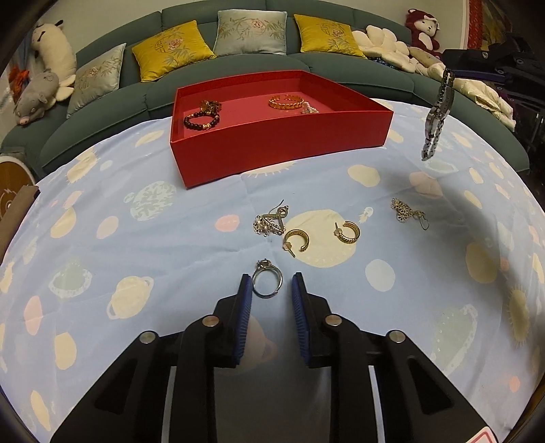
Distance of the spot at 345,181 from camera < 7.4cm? No.
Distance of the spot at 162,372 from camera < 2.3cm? No.
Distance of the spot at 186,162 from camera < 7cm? No.
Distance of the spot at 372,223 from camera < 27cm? Yes.
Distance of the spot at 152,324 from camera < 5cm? No.
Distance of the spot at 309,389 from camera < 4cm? No.
